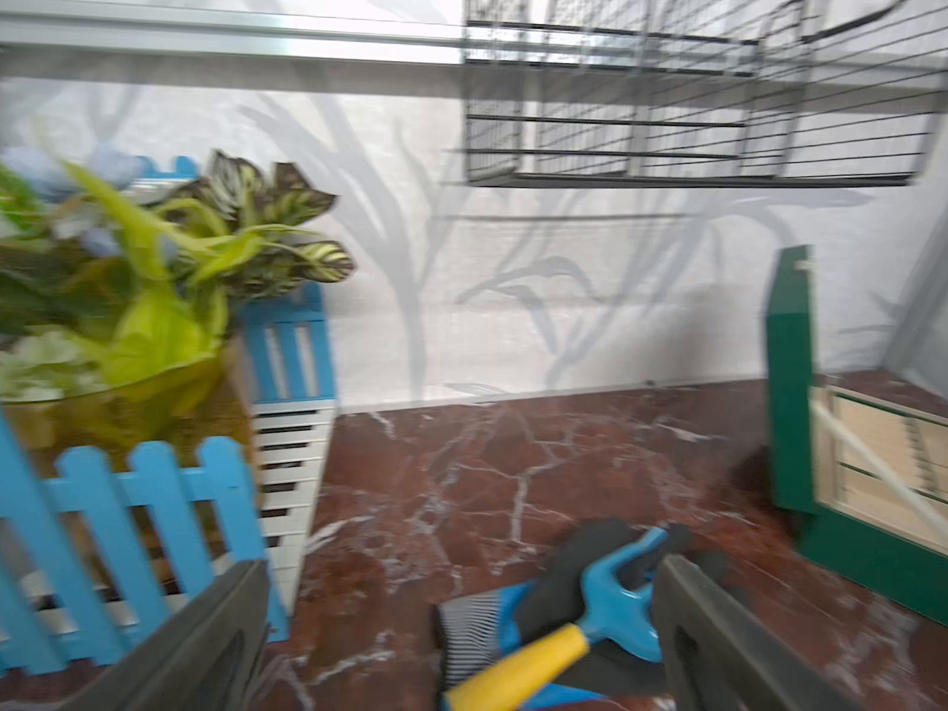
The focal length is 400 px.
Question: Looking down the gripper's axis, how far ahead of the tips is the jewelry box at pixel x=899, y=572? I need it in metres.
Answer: 0.146

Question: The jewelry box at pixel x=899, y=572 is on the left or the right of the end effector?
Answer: right

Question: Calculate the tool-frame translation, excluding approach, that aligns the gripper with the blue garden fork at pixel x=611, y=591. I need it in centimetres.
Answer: 11.7 right, 20.0 down

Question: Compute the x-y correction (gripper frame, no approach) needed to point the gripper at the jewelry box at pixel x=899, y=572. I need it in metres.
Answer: 0.351 right, 0.199 down

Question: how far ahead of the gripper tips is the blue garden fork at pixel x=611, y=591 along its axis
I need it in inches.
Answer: 5.2

